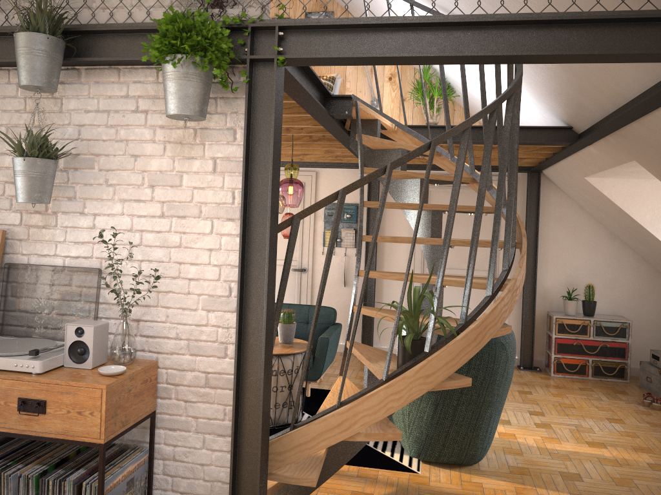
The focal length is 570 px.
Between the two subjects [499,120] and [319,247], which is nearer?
[499,120]

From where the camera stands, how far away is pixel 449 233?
285 cm

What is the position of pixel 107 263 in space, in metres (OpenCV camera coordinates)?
(-1.07, 0.19, 2.75)

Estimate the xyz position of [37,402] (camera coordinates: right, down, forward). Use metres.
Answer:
(-1.17, 0.72, 2.28)

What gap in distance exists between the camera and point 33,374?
236 cm

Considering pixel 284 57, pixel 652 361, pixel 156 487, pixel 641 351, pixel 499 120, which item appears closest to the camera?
pixel 284 57

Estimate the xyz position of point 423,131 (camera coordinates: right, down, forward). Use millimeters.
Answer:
(788, -779, 4867)

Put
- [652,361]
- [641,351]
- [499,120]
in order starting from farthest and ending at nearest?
1. [641,351]
2. [652,361]
3. [499,120]

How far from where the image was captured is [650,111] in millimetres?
3254

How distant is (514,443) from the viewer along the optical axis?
14.5ft

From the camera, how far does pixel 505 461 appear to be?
13.3ft

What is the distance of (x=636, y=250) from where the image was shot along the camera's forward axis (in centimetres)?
658

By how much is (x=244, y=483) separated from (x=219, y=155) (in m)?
1.49

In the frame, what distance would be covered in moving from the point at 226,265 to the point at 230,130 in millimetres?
626

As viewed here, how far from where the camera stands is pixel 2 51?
2.81 meters

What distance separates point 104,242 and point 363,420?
1438mm

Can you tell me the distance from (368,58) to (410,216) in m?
1.84

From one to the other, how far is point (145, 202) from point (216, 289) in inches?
21.2

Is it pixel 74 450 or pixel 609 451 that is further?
pixel 609 451

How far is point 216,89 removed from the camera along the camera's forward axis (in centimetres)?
266

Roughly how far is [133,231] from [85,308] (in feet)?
1.43

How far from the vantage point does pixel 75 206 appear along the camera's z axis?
2.78m

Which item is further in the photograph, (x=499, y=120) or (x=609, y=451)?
(x=609, y=451)
